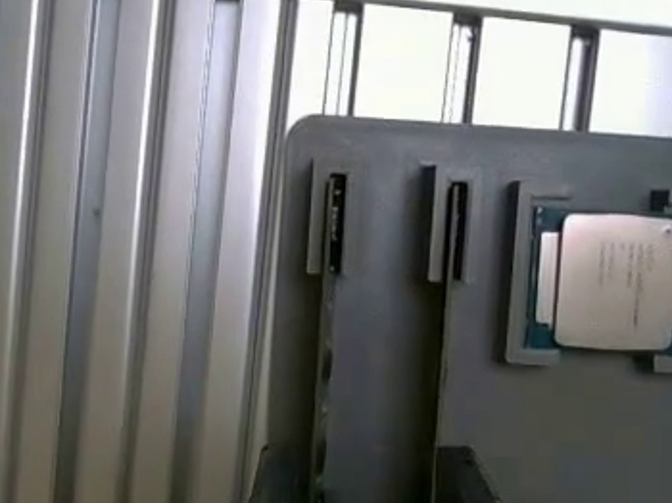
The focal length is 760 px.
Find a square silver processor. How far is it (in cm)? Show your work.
Location: (617, 281)
Opposite edges: (614, 348), (623, 216)
Size in pixels = sqrt((623 - 614)**2 + (348 - 216)**2) = 132 px
Physical size ~ 4.1 cm
Depth = focal length * physical size / size in pixels = 760 * 4.1 / 132 = 23.6 cm
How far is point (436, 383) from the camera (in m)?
0.24
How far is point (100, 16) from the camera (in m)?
0.25
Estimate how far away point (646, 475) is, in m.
0.25
